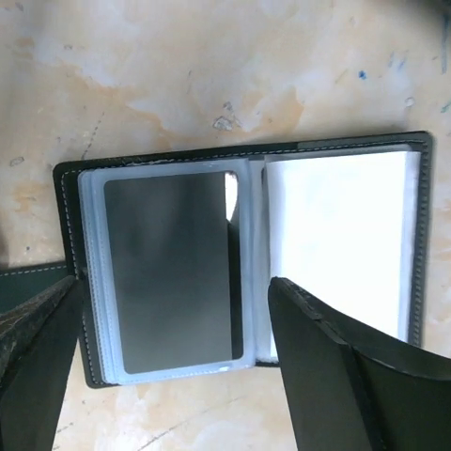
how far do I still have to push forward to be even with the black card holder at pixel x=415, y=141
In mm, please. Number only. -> 62
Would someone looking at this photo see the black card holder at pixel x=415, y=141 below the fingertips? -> no
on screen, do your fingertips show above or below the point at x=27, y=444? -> above
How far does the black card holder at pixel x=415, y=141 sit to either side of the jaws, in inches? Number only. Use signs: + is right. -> +4.1
